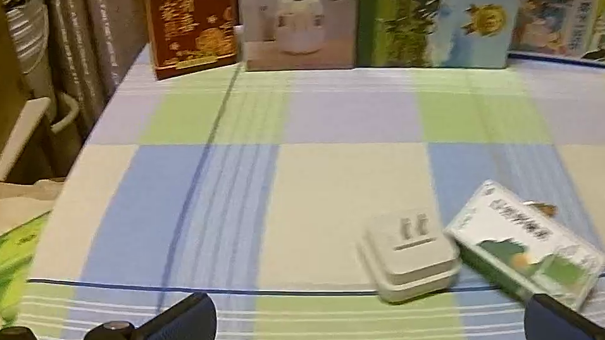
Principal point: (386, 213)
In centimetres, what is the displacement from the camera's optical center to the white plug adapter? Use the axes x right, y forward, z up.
[2.4, 32.2, -5.2]
